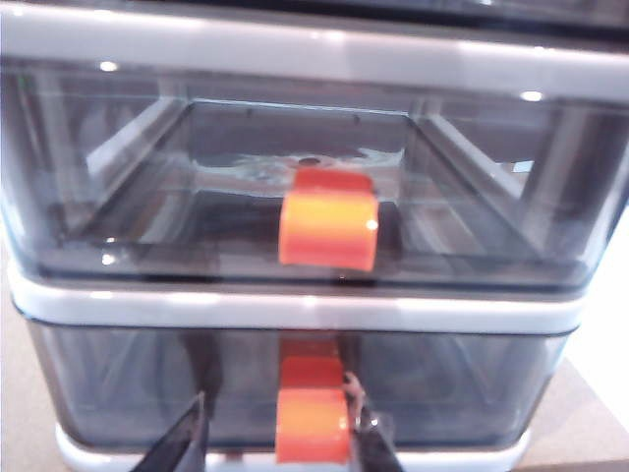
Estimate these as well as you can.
fingertips to the lowest red handle at (313, 422) ... 0.7 cm
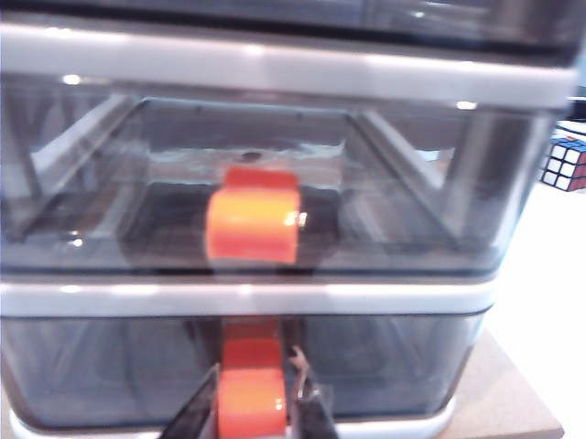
fingertips to the lowest red handle at (252, 401) ... 0.4 cm
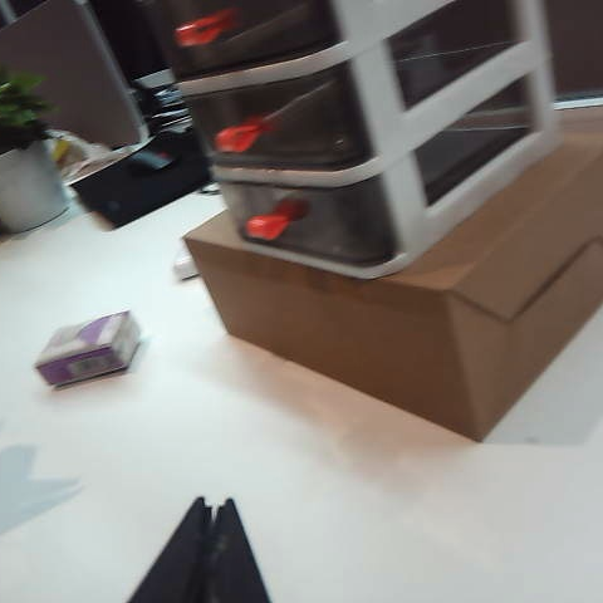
fingertips to the purple pack ... 39.3 cm
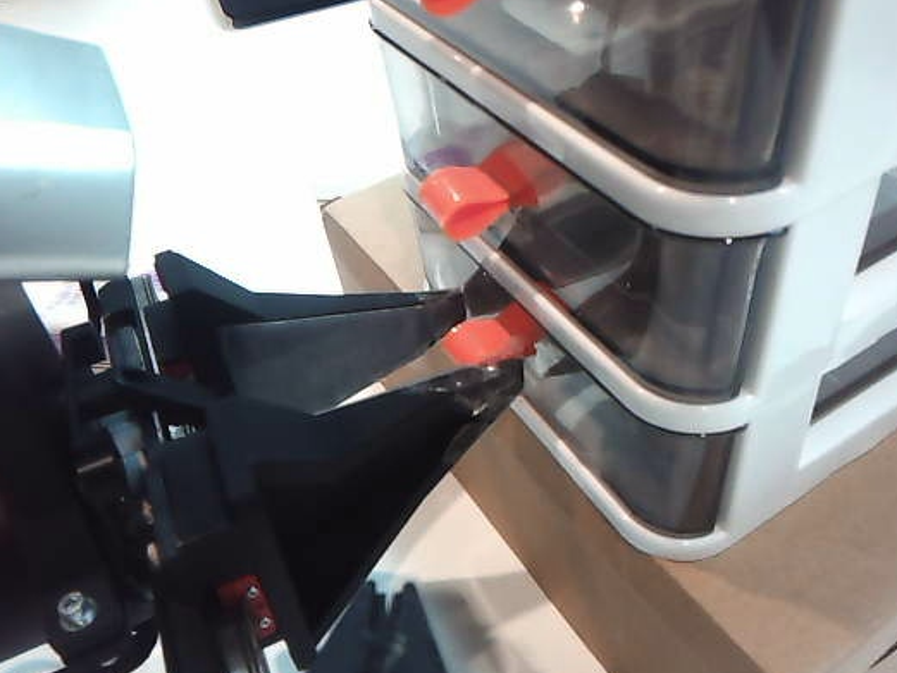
fingertips to the drawer at (730, 159) ... 8.4 cm
